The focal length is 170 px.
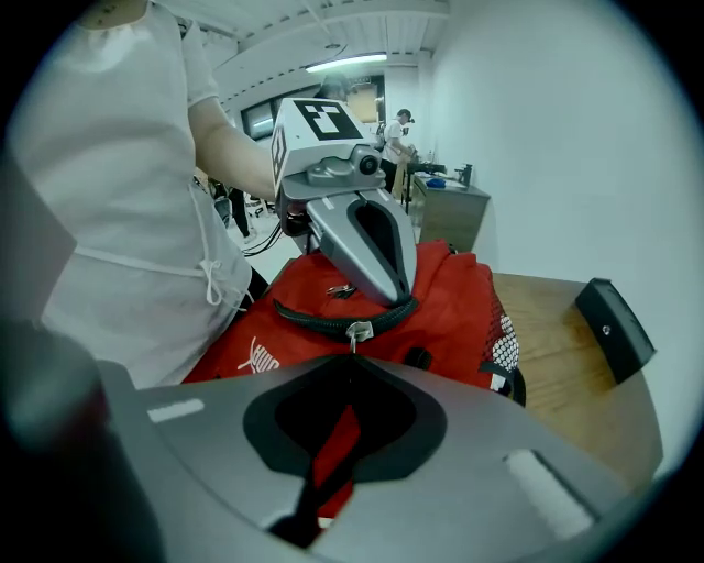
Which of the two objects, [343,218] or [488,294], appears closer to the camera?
[343,218]

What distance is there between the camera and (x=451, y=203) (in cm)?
105.3

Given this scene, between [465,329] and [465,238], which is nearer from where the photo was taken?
[465,329]

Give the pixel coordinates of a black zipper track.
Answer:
[320, 322]

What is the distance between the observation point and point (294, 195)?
0.361 feet

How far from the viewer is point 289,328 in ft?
0.544

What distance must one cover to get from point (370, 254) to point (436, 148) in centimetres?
291.5

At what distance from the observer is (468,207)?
1.034 m

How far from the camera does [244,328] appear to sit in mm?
182

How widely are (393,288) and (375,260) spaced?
24 millimetres

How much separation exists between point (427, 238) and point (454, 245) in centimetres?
25.7

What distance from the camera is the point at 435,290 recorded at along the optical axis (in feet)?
0.465

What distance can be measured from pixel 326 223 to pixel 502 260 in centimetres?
120.7

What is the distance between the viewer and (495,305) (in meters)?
0.144

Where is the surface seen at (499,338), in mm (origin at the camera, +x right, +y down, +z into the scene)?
(142, 60, 124)

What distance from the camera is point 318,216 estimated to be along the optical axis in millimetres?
115

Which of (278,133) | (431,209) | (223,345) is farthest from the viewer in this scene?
(431,209)

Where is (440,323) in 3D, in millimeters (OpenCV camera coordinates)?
(75, 40, 129)
